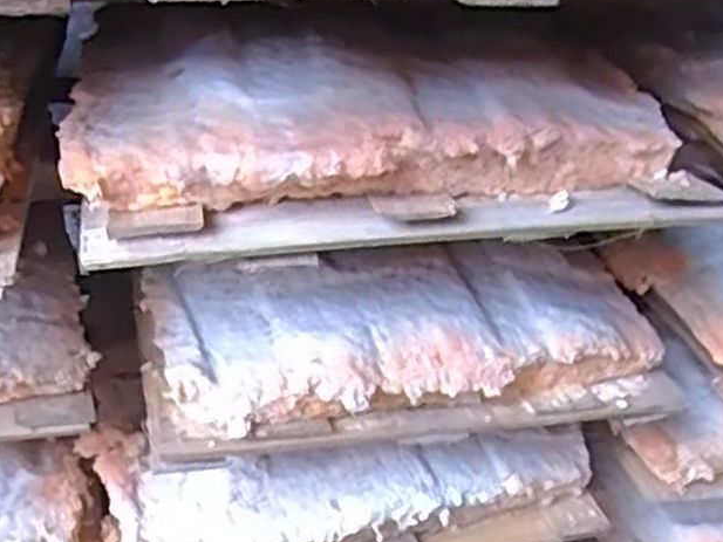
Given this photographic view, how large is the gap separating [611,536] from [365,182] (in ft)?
0.908

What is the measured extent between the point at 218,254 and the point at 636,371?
20.3 centimetres

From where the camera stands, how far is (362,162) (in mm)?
286

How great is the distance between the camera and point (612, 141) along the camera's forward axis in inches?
12.25

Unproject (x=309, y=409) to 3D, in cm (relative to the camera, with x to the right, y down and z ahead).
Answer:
(-2.0, 5.3, 33.9)

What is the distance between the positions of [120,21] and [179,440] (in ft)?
0.577

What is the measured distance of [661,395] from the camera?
38.8 centimetres

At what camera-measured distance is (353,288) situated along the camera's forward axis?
377 millimetres

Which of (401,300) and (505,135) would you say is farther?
(401,300)

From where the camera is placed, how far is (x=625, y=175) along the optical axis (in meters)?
0.323

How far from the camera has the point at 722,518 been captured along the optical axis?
48.9 centimetres

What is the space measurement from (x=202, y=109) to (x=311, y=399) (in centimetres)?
11.5

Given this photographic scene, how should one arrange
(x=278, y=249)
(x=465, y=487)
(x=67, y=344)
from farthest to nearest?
(x=465, y=487)
(x=67, y=344)
(x=278, y=249)

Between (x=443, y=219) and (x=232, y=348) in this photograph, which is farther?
(x=232, y=348)

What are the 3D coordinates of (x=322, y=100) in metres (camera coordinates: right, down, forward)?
(-0.014, -0.060, 0.313)

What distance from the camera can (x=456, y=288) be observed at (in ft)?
1.246

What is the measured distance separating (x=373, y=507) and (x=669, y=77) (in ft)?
0.740

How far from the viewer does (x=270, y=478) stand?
1.269 feet

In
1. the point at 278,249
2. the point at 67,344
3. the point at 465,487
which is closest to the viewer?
the point at 278,249

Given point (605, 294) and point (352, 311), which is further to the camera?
point (605, 294)

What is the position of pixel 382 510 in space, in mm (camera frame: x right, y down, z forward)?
(9, 103, 381)

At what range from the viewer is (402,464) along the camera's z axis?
0.397m

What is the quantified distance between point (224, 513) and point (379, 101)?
0.610 feet
